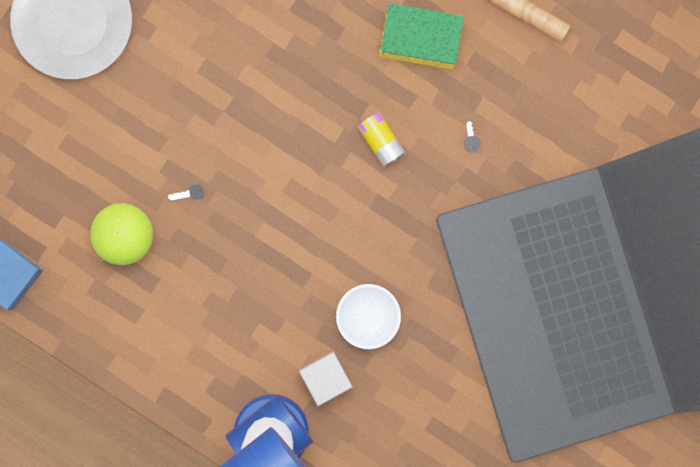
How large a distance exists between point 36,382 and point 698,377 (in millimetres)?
1342

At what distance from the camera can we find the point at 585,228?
161.6 centimetres

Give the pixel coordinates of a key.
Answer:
[190, 193]

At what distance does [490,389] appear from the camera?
1599mm

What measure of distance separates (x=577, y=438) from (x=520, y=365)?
0.377 feet

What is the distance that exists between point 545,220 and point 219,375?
0.458 m

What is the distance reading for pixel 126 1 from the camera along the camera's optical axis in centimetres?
161.2

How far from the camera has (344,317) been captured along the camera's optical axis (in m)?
1.600

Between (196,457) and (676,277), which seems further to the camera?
(196,457)

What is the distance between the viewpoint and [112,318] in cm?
160.1

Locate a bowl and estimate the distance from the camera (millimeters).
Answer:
[368, 316], 1608 millimeters

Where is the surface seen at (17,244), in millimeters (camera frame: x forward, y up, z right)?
(1603, -14, -421)

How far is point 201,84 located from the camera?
1624mm

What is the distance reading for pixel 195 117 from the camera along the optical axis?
1.621 metres

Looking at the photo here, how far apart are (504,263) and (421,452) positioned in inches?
10.28

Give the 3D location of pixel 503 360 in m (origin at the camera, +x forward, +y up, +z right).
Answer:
(1.602, -0.161, 0.194)

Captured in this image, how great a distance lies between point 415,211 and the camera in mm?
1623
